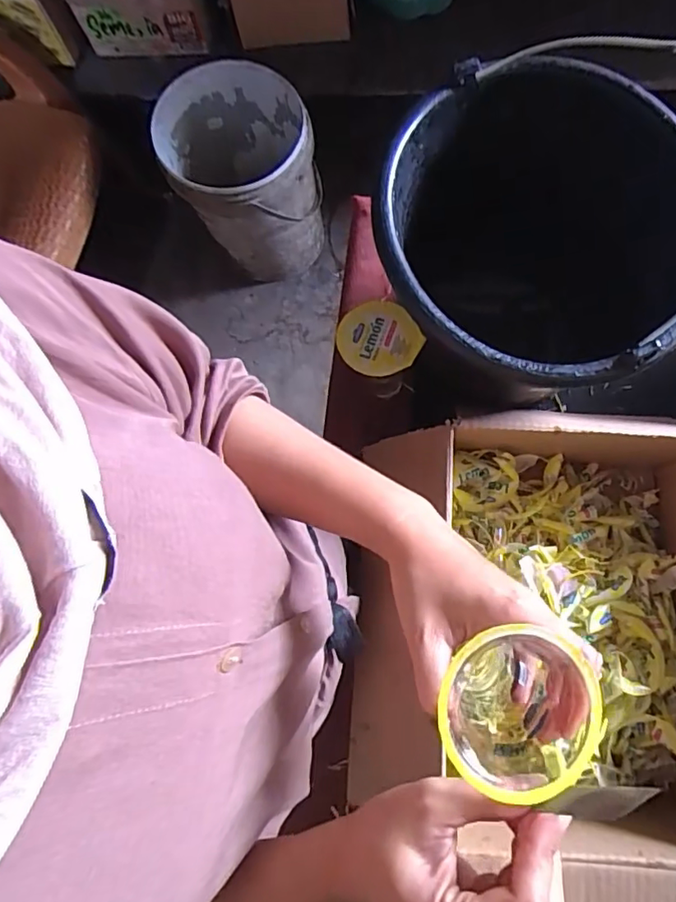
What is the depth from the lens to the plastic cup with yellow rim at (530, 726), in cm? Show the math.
Opposite edges: (520, 624), (520, 806)
Physical span across the view: about 9.5 cm
Span in the image = 806 - 624 = 182 px
Focal length: about 540 px
Depth = focal length * physical span / span in the image = 540 * 9.5 / 182 = 28.2 cm
